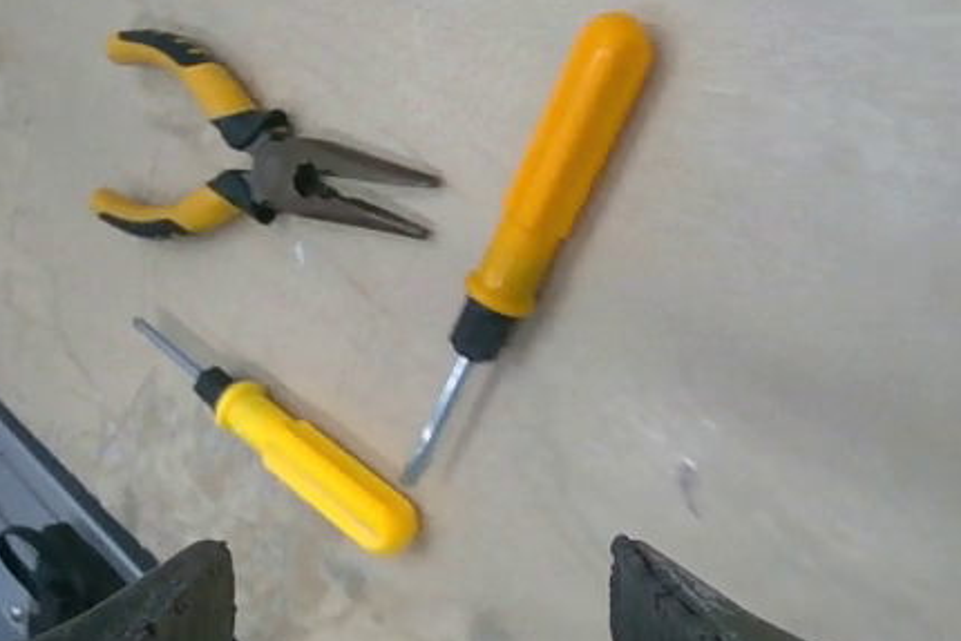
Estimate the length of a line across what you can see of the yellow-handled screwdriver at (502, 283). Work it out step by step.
Actual span ≈ 13.9 cm
Endpoints: (405, 484), (631, 18)
Apparent span = √((631 − 405)² + (484 − 18)²) = 518 px
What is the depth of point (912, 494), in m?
0.193
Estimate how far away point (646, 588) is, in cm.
11.9
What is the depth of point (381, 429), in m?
0.293
